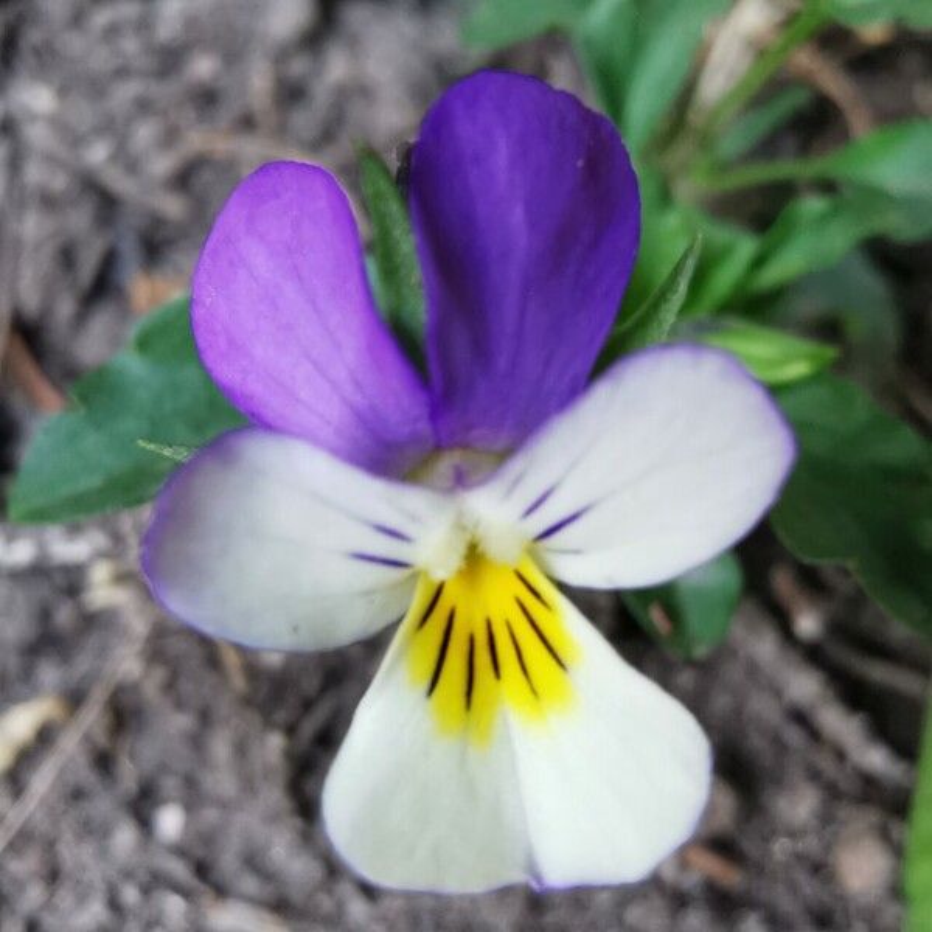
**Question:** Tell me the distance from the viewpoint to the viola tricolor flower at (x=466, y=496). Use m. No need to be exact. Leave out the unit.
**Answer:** 0.07

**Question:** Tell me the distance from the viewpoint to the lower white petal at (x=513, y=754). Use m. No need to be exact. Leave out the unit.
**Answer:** 0.07

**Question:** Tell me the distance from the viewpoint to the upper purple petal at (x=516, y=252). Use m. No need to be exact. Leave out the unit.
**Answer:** 0.07

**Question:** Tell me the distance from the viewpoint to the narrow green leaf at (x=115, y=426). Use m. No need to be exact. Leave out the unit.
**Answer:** 0.09

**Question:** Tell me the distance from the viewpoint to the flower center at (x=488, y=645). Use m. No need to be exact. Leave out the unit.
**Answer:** 0.07

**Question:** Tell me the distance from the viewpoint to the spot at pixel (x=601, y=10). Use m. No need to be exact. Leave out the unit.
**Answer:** 0.10

